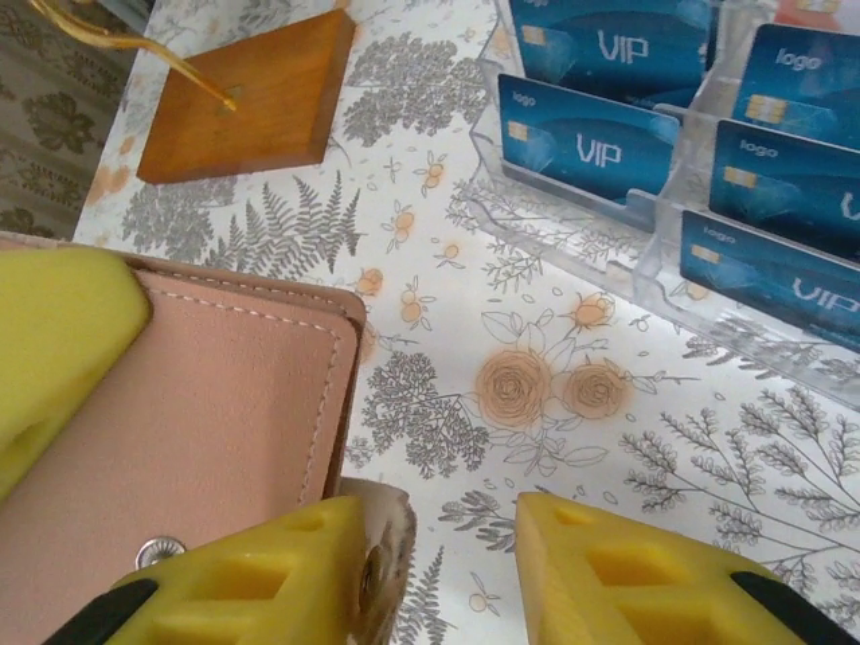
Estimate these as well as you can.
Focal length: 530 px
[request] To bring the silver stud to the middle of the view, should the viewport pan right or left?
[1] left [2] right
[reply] 1
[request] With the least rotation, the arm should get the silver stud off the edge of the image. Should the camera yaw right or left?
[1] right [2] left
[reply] 1
